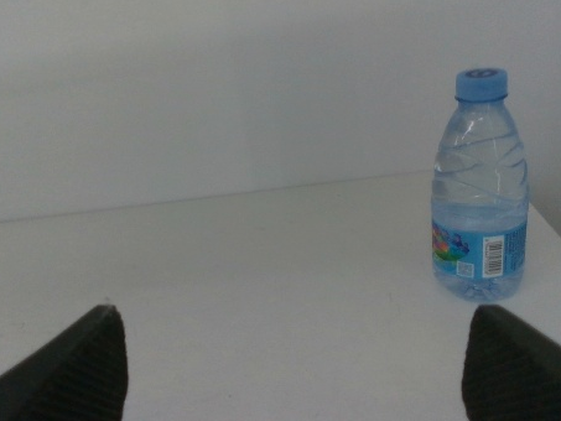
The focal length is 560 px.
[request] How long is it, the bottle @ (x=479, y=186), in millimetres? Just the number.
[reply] 164
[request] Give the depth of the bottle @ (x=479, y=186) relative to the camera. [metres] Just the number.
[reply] 0.378
